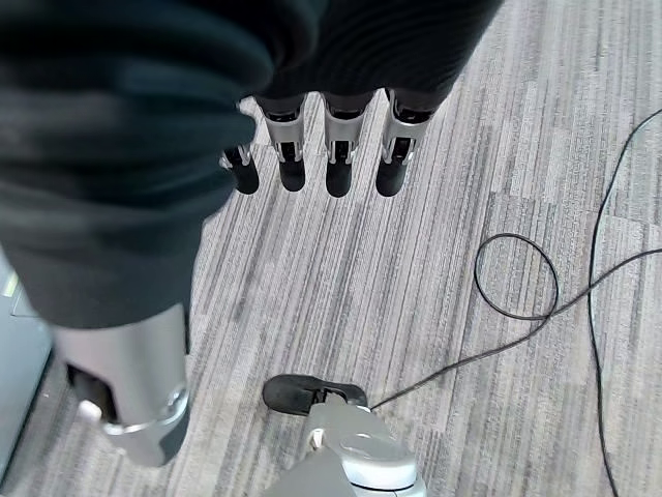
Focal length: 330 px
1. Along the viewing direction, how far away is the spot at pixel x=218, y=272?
63.8 cm.
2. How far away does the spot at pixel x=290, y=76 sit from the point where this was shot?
8.5 cm.
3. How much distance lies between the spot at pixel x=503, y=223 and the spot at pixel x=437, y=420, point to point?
38.5 cm.
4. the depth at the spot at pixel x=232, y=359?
60.7 cm.
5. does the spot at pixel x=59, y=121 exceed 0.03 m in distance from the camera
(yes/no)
Yes.
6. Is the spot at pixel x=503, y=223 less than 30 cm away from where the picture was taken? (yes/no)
No.
